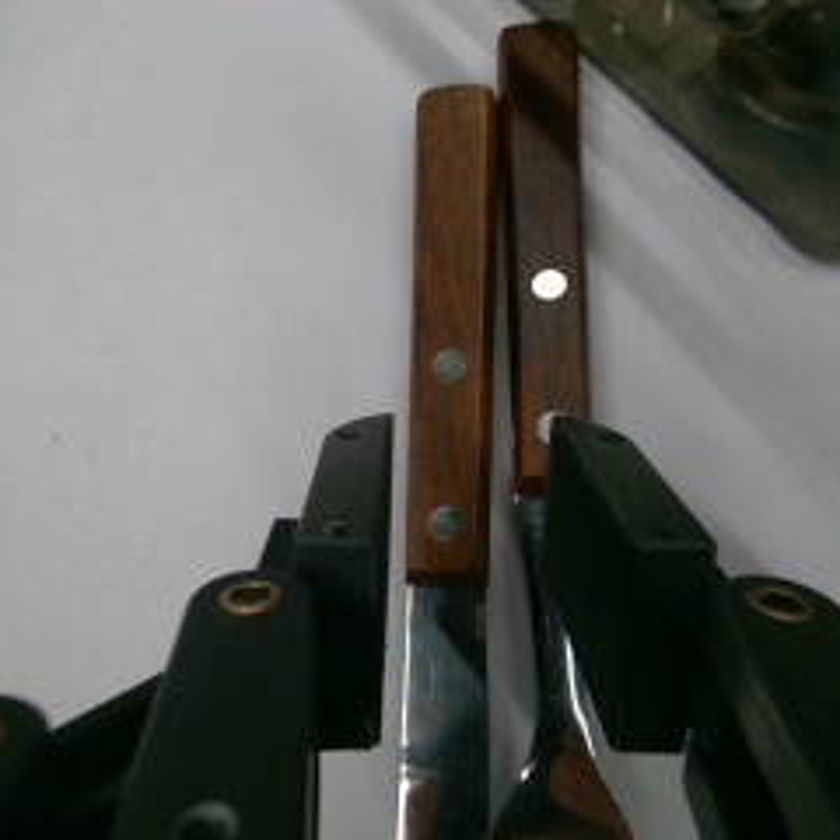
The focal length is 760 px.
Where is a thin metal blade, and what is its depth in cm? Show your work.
Location: (442, 708)
Edge pixels: (404, 714), (488, 714)
Size in pixels = 488 - 404 = 84 px
Physical size ≈ 1.0 cm
Depth = focal length × physical size / size in pixels = 760 × 1.0 / 84 = 9.0 cm
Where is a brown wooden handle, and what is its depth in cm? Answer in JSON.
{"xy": [449, 481], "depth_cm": 10.9}
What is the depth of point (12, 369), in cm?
15.1
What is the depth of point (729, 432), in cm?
13.3
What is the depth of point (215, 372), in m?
0.147
